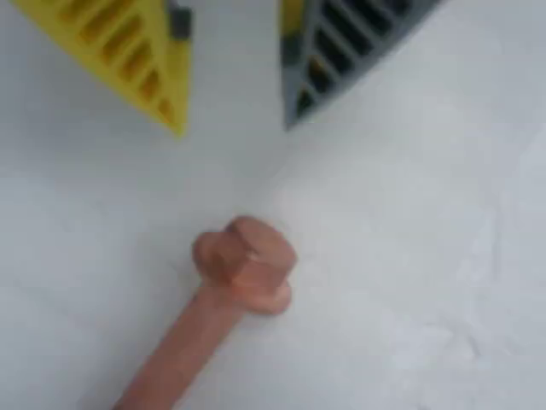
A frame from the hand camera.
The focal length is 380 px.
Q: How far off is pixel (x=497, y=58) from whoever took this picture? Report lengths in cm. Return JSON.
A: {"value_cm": 16.5}
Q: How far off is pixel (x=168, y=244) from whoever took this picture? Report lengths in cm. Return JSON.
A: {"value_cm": 15.2}
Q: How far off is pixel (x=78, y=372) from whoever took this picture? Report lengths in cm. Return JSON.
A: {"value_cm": 14.4}
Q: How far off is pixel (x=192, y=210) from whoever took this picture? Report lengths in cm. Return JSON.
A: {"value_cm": 15.4}
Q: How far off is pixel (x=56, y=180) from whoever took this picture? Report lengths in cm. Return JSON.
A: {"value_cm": 15.3}
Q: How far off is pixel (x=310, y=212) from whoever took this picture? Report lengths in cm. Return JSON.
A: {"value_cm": 15.6}
